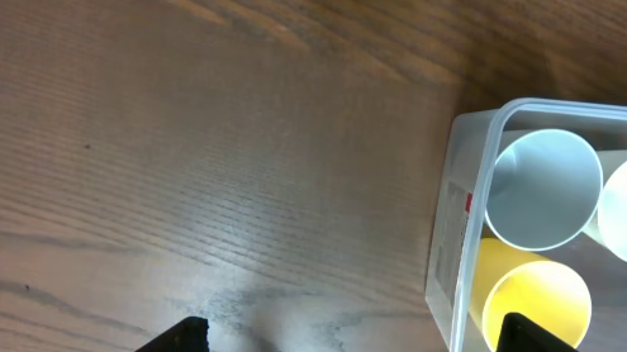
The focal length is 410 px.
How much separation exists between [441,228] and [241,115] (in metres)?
0.180

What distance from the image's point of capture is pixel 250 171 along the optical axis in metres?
0.323

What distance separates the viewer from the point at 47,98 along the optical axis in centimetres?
30.9

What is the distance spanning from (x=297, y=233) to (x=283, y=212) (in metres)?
0.021

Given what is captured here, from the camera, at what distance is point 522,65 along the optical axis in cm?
31.4

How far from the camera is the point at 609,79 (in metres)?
0.318

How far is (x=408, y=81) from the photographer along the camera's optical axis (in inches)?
12.36

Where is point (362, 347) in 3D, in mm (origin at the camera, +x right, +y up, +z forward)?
(43, -150, 352)

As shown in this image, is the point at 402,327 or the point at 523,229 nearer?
the point at 523,229

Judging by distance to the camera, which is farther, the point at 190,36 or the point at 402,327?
the point at 402,327

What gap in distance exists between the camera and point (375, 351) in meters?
0.353

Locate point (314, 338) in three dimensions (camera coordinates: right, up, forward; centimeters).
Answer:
(0.1, -14.0, 34.9)

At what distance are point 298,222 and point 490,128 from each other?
16.7 centimetres

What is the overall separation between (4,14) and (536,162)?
387 mm

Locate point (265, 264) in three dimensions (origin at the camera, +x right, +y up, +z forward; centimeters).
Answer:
(-3.8, -7.2, 33.6)

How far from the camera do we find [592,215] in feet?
0.786

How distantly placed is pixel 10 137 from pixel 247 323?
0.736ft

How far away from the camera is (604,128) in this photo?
31.8 centimetres

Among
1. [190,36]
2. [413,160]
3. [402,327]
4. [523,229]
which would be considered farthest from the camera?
[402,327]

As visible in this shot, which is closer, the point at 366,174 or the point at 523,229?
the point at 523,229

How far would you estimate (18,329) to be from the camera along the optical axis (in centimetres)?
33.8

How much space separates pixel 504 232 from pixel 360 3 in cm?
19.2

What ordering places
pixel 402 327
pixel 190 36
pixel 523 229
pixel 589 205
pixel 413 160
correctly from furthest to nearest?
pixel 402 327 > pixel 413 160 > pixel 190 36 > pixel 523 229 > pixel 589 205
